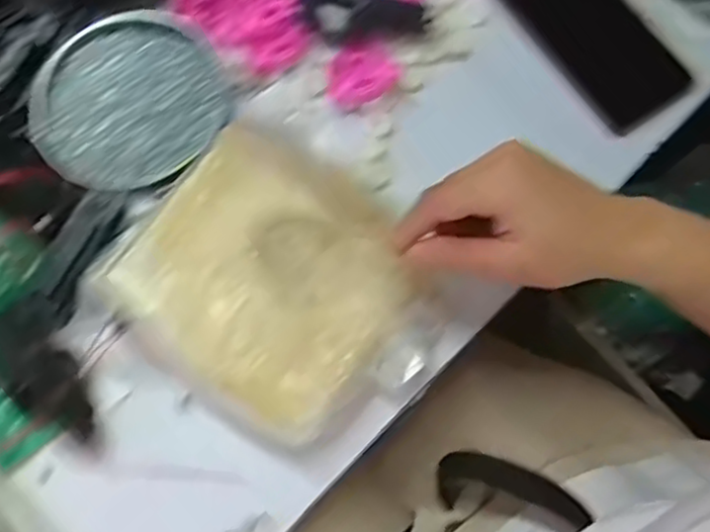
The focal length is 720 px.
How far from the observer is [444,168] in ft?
1.803

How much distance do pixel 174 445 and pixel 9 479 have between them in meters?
0.108

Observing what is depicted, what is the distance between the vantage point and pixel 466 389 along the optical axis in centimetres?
54.9

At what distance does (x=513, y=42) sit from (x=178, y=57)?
252mm

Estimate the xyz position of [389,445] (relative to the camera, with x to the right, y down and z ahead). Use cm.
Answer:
(2.6, 13.9, 55.7)

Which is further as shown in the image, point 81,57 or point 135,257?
point 81,57

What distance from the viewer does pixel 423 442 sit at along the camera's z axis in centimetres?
55.1

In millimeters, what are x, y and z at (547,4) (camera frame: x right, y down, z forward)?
(148, -201, 554)

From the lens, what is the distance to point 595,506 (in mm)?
427

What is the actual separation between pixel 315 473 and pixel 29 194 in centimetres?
27.5

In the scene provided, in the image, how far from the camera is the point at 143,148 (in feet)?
1.684

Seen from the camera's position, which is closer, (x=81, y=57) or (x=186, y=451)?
(x=186, y=451)

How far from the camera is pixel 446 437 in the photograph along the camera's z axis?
546 millimetres

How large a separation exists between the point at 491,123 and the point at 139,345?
0.301 metres

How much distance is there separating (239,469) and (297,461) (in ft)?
0.122

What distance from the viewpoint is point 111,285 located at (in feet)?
1.540

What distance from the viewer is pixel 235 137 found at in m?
0.512

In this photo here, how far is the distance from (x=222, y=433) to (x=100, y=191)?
18.8cm

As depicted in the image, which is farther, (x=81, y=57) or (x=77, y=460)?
(x=81, y=57)

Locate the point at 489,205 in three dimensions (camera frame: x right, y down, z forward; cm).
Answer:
(7.2, -3.3, 38.6)

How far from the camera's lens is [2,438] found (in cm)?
46.9
